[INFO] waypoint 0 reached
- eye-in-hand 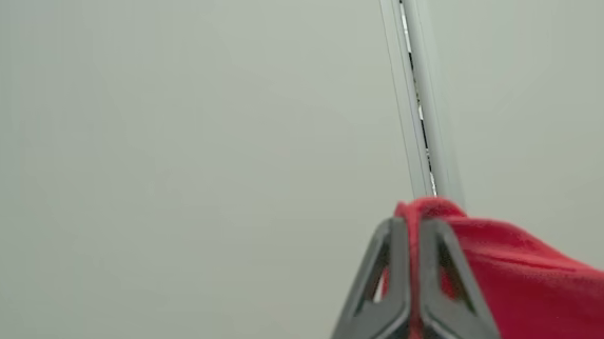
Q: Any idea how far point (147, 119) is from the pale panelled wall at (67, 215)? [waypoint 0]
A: Approx. 15.0 centimetres.
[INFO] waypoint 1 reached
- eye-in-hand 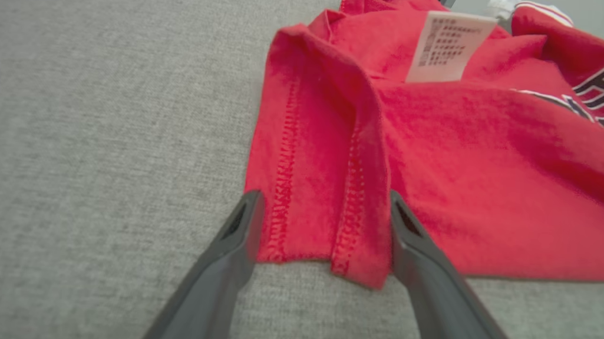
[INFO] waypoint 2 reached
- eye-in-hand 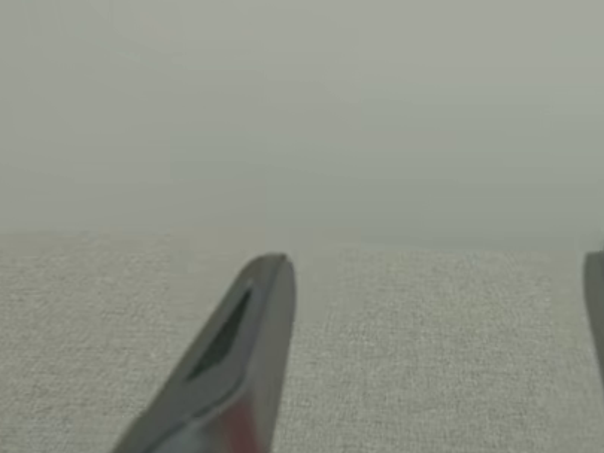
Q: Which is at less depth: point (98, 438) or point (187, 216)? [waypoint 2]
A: Point (98, 438).
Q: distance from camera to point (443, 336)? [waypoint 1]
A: Approx. 5.7 centimetres.
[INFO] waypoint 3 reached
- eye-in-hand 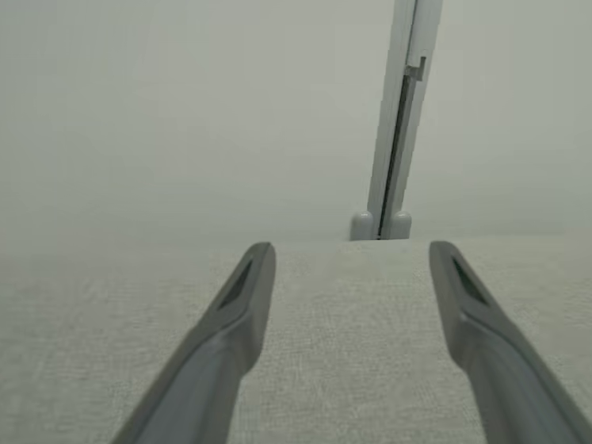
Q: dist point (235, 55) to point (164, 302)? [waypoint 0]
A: Approx. 33.7 centimetres.
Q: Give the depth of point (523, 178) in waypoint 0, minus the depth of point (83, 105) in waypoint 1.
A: 61.8 centimetres.
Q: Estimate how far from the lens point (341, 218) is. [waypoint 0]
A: Approx. 70.7 centimetres.
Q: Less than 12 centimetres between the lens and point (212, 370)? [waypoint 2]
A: Yep.
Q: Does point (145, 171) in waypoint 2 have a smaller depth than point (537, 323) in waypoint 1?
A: Nope.
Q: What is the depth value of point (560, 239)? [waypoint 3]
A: Approx. 37.8 centimetres.
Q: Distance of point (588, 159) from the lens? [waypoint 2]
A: Approx. 72.7 centimetres.
